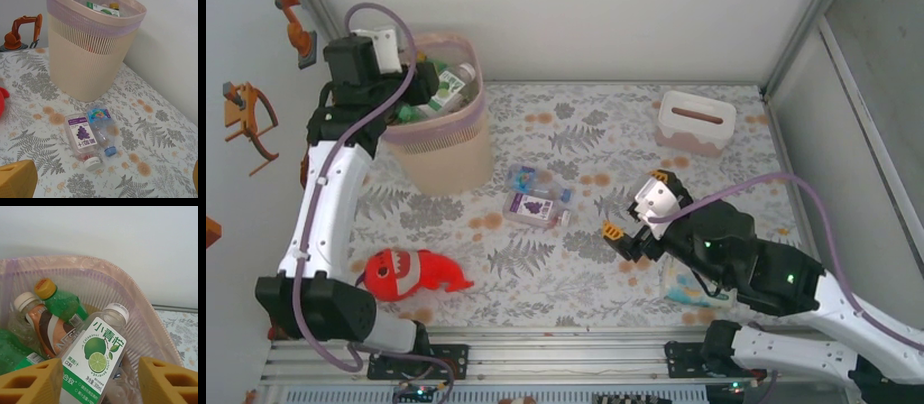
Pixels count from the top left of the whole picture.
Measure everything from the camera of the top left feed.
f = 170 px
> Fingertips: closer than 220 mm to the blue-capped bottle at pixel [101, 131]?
no
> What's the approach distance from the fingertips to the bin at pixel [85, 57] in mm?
approximately 407 mm
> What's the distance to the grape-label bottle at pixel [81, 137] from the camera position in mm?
approximately 453 mm
